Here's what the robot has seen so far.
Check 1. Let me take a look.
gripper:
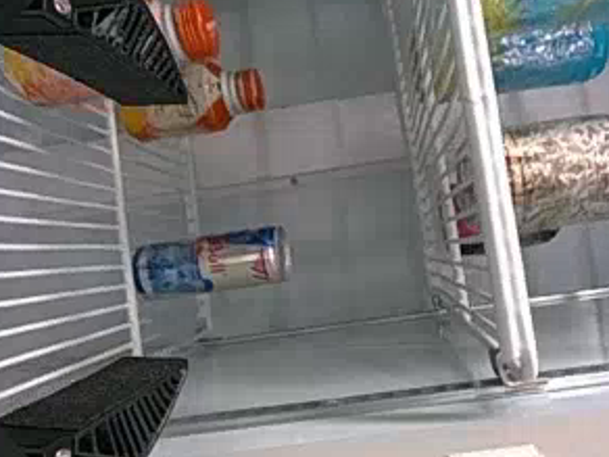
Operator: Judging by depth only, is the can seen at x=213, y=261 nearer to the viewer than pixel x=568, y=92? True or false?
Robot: True
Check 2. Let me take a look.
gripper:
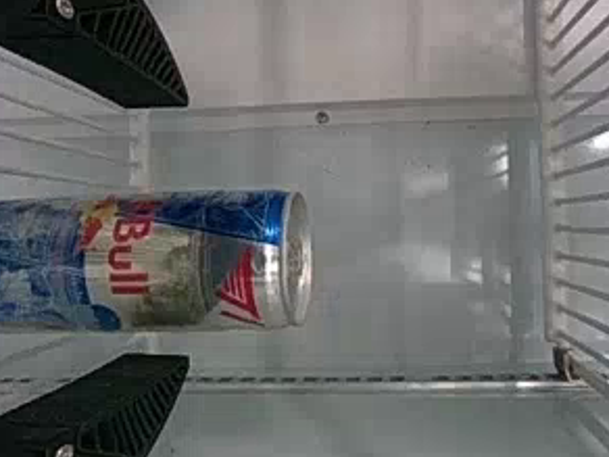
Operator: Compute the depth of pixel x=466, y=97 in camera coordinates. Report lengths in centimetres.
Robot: 29.6
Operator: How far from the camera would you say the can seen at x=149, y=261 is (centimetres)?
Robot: 15.8
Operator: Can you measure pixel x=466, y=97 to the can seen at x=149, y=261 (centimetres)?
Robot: 23.4
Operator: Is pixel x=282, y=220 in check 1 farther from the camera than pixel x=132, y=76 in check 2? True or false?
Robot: True
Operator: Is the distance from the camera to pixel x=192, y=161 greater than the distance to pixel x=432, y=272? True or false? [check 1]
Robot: True
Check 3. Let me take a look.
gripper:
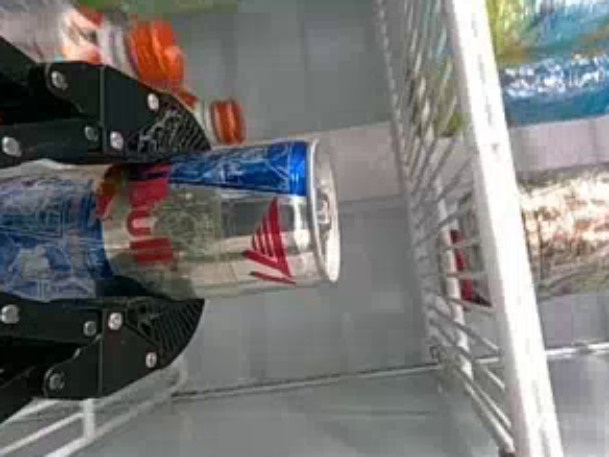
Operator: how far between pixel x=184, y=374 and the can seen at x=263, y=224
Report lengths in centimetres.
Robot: 42.0
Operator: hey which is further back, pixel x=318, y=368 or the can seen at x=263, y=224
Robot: pixel x=318, y=368
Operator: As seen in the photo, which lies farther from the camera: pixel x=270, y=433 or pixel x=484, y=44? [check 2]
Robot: pixel x=484, y=44
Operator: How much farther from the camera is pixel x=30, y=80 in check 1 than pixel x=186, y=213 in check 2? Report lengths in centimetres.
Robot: 14.1
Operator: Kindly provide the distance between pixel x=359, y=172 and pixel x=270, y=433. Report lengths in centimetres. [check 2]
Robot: 17.2
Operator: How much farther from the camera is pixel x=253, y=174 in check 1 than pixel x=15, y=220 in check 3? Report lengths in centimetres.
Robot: 40.8
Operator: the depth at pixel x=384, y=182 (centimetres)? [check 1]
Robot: 54.2
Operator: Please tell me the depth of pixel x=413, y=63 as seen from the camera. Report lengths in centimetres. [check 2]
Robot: 30.2
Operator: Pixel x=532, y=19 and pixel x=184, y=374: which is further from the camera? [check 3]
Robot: pixel x=184, y=374
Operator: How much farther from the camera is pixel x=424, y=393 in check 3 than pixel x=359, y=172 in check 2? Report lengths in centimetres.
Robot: 6.3
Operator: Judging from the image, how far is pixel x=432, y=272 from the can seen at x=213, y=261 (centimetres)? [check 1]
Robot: 24.3
